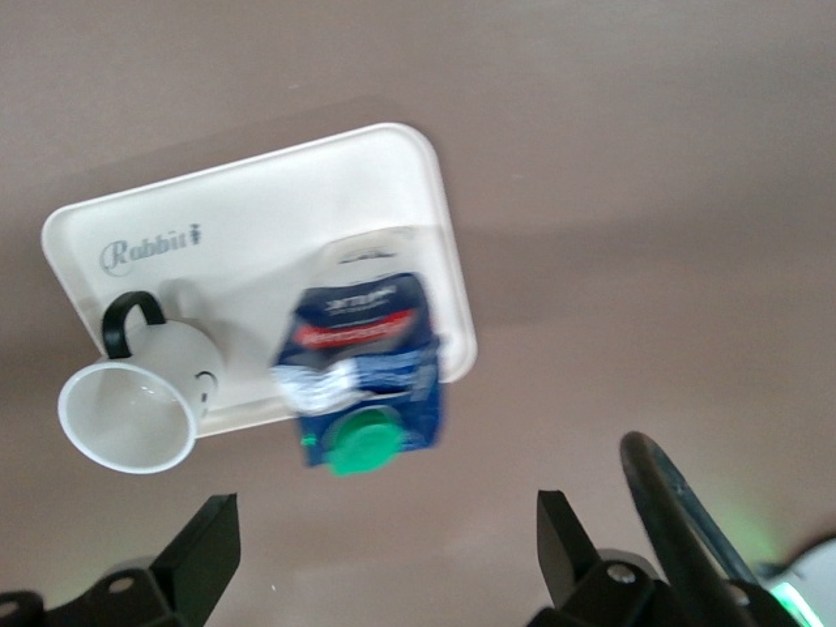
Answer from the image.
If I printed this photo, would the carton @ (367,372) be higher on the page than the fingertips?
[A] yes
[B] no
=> [A]
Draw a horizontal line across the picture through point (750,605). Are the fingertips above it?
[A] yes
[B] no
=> [A]
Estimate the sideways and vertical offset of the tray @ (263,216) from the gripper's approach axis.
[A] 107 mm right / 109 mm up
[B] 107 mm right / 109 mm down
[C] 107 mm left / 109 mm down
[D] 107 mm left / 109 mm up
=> [D]
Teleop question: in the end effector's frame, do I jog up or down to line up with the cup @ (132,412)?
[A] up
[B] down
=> [B]
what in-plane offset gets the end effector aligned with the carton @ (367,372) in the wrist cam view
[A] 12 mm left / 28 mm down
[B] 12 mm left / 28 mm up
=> [B]
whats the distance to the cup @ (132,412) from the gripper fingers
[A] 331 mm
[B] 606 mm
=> [A]
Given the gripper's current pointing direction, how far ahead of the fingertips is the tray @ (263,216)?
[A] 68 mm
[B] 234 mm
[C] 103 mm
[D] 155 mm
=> [B]
